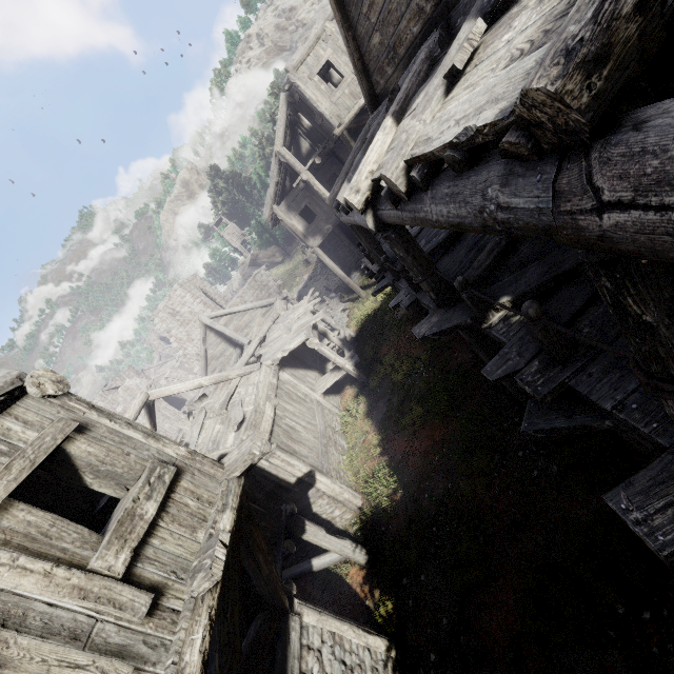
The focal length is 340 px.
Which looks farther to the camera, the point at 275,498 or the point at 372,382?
the point at 372,382

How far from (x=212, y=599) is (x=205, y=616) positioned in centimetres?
16

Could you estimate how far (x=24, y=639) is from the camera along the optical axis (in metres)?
2.46

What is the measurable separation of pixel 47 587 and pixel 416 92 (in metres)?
7.03

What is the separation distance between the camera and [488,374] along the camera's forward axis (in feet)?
14.7

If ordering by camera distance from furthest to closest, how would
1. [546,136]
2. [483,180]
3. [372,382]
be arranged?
[372,382]
[483,180]
[546,136]

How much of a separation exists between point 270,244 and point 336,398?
38.5 metres

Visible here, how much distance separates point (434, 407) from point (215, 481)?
6.17 m

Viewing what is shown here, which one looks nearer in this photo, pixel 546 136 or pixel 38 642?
pixel 546 136

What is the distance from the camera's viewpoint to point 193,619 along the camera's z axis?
3.21m

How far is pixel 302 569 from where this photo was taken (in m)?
9.37

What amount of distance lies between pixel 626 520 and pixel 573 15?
124 inches

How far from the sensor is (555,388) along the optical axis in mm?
3570

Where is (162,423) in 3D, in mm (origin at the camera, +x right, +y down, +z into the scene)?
(-17584, 8766, 34000)

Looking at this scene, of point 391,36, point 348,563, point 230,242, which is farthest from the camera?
point 230,242

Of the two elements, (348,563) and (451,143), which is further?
(348,563)

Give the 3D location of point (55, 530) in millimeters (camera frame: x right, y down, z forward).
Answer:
(-2578, 1768, 3084)

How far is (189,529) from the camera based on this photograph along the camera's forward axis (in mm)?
3961

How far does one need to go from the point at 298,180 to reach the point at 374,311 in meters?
7.88

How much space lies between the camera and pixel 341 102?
14250 millimetres

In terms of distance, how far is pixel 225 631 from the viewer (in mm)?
3943

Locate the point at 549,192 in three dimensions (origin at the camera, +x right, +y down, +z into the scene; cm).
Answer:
(114, -77, 180)

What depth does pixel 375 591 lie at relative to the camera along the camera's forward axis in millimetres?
8977
